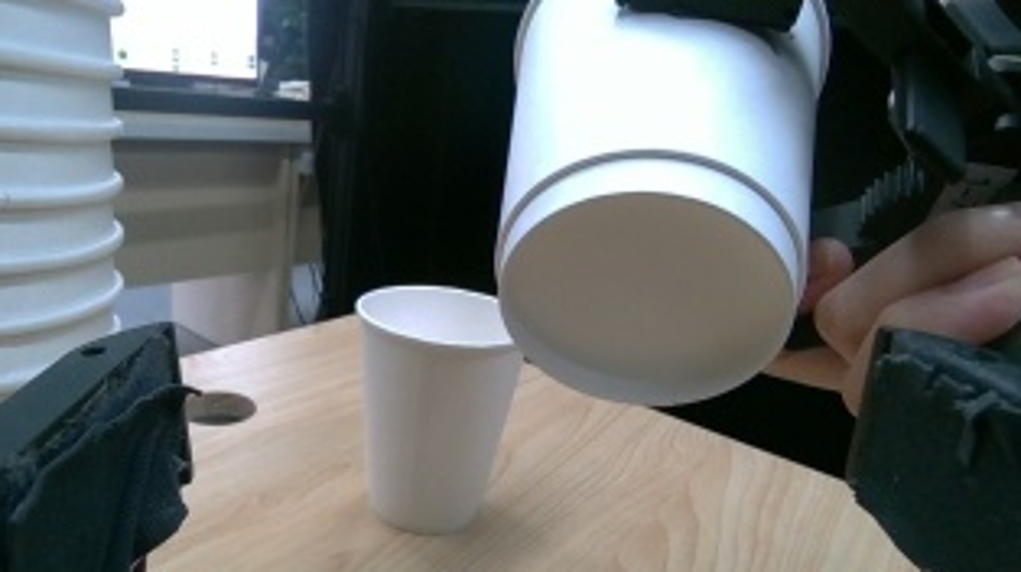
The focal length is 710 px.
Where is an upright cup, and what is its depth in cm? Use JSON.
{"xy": [437, 404], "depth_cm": 32.6}
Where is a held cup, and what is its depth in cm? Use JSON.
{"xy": [651, 196], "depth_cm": 12.4}
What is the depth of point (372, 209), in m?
1.624
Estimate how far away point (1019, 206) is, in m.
0.148
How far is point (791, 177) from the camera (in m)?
0.136
